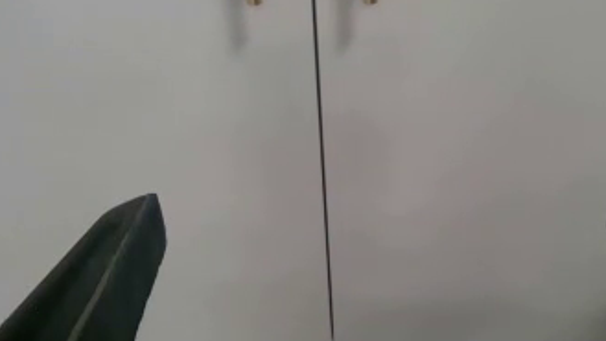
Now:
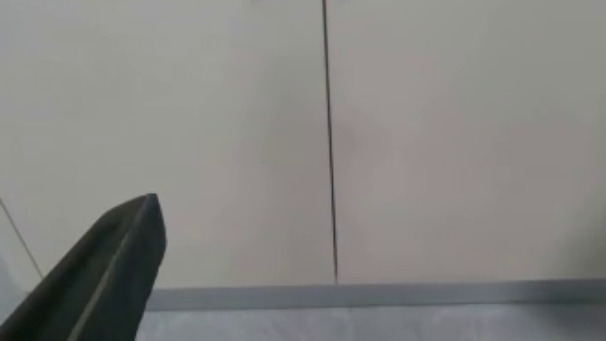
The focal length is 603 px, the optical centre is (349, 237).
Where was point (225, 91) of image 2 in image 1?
[202, 154]
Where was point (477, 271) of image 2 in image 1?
[489, 335]
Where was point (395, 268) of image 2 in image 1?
[397, 333]
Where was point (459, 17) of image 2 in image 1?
[476, 73]
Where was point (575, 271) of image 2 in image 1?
[597, 334]
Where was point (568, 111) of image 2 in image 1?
[598, 173]
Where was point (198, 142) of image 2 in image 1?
[172, 209]
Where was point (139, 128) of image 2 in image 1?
[103, 194]
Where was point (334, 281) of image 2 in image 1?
out of view
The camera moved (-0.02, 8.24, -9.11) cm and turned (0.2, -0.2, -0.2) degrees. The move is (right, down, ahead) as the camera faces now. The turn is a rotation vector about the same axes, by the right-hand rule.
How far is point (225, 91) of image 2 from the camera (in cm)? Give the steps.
Same point in image 1: (202, 154)
Lens distortion: small
Corrected for the turn = (202, 154) rotated by (-0.2, 0.2, 0.2) degrees = (205, 156)
Parallax in y = 156 - 91 = 65 px
Pixels from centre = 156 - 237 = -81 px
Depth = (focal length * move down - pixels from centre * move ahead) / parallax = (603 * 8.24 - (-81) * (-9.11)) / 65 = (4968.72 - 737.91) / 65 = 4230.81 / 65 = 65.1 cm
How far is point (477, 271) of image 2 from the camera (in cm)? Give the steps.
Same point in image 1: (489, 335)
Lens distortion: small
Corrected for the turn = (489, 335) rotated by (-0.2, 0.2, 0.2) degrees = (491, 338)
Parallax in y = 338 - 271 = 67 px
Pixels from centre = 338 - 237 = 101 px
Depth = (focal length * move down - pixels from centre * move ahead) / parallax = (603 * 8.24 - 101 * (-9.11)) / 67 = (4968.72 - (-920.11)) / 67 = 5888.83 / 67 = 87.9 cm
